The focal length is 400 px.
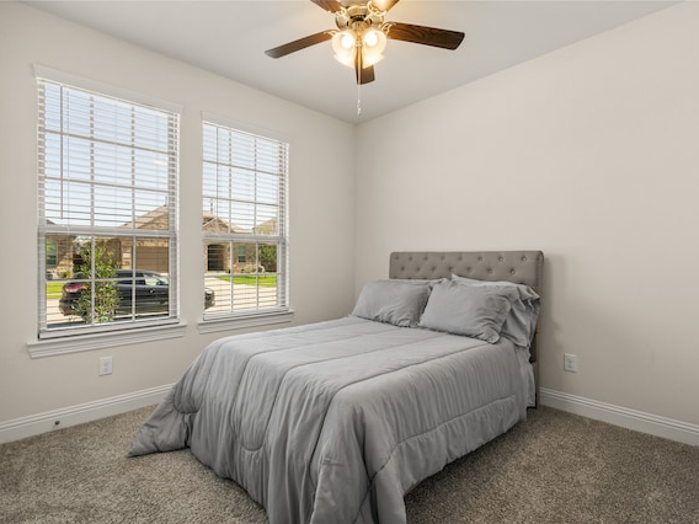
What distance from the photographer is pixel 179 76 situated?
10.7ft

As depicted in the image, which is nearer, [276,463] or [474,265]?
[276,463]

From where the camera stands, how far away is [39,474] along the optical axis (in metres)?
2.12

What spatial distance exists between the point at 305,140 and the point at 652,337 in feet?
11.1

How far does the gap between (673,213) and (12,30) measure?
14.2ft

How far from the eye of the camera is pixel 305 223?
418cm

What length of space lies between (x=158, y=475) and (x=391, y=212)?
3.10m

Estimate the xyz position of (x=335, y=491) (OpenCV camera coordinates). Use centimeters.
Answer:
(-5, 84, 147)

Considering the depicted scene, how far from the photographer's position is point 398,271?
409cm

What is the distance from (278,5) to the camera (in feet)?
8.34

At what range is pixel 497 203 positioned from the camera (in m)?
3.43

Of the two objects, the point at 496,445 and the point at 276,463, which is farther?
the point at 496,445

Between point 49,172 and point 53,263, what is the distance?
2.01ft

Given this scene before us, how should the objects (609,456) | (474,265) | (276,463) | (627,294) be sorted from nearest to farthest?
(276,463), (609,456), (627,294), (474,265)

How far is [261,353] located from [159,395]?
1.54 metres

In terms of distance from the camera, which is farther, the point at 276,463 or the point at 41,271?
the point at 41,271

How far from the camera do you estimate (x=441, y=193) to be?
384 cm

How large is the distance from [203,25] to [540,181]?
2736 millimetres

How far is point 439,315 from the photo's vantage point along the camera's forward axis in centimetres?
289

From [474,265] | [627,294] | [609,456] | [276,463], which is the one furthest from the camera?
[474,265]

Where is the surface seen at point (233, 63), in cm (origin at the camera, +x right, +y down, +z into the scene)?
(-95, -163, 328)

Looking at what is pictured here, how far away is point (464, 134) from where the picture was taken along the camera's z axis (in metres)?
3.65

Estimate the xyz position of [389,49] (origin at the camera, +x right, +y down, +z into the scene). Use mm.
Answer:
(306, -1624, 3071)
